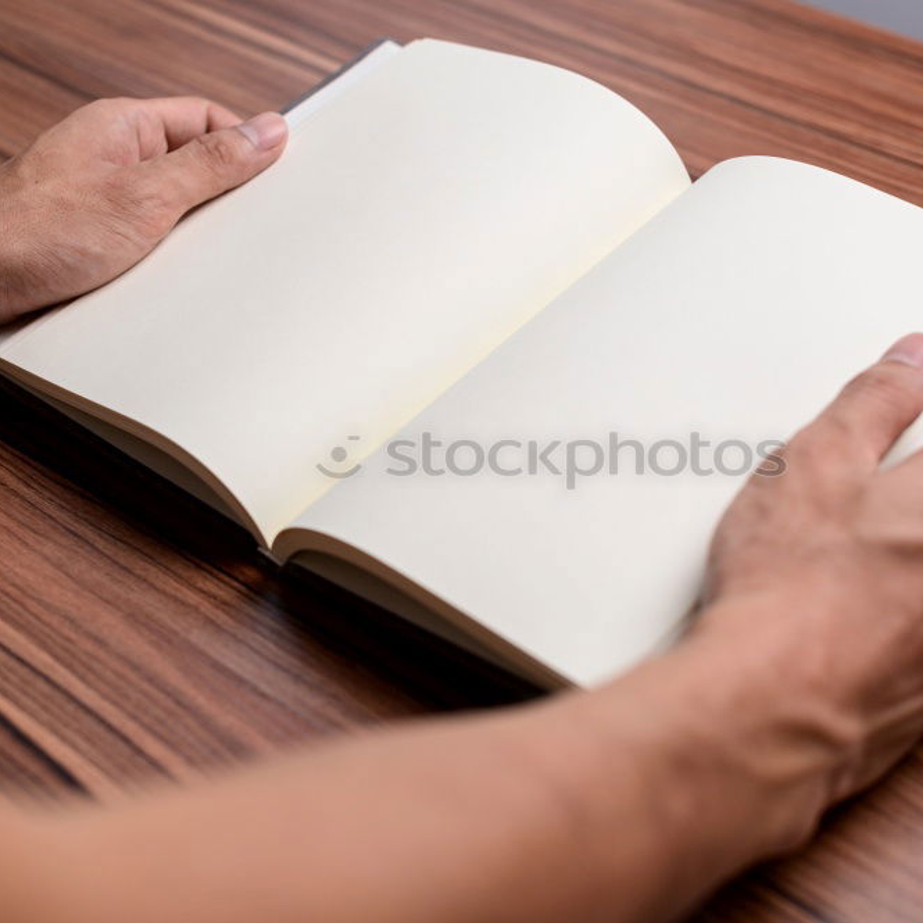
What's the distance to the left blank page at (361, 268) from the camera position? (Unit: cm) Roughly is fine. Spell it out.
Sixty-three centimetres.
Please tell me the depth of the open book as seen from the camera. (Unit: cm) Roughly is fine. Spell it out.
Sixty-two centimetres.
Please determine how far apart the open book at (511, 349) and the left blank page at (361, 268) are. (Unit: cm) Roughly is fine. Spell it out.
Six centimetres.
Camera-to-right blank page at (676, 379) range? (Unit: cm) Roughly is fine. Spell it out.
Fifty-nine centimetres.
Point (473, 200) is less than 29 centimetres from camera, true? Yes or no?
No.
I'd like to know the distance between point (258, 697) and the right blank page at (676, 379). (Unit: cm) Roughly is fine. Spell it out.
Fifteen centimetres.
